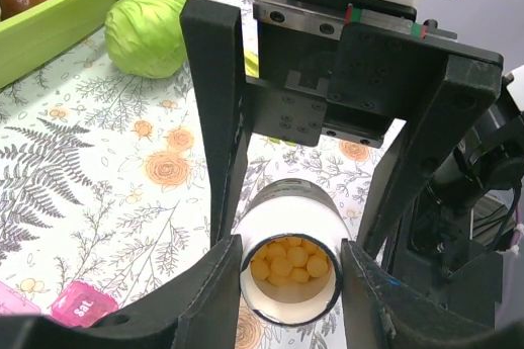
Query: Estimate how far the green tray at column 21, row 44 sits to the left or right of the gripper tips. In metres, please. Number only. Count right as positive.
Result: -0.248
Query: Going 0.4 m along the direction the fingers point: short of the green tray at column 21, row 44 still?
Result: no
Query: Is the pointing axis of your fingers within 0.022 m of the small white-capped bottle at column 290, row 229?
Result: yes
